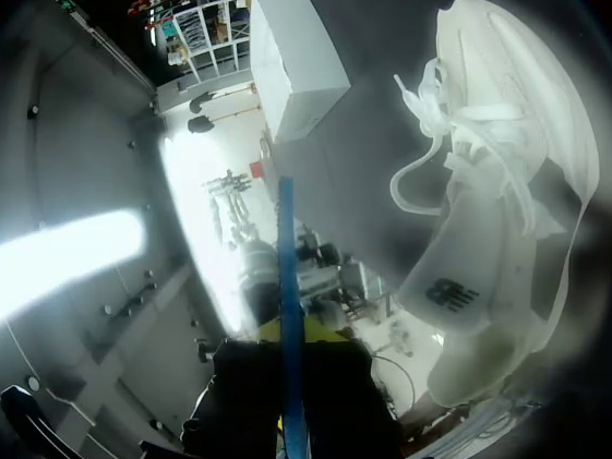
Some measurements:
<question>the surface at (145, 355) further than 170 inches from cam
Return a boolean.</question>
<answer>false</answer>
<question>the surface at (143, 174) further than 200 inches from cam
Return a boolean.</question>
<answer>false</answer>
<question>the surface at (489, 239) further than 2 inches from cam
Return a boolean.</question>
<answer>true</answer>
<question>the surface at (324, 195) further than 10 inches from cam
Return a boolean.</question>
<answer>true</answer>
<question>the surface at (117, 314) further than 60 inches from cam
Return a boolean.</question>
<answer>true</answer>
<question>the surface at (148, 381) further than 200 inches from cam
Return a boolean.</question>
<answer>false</answer>
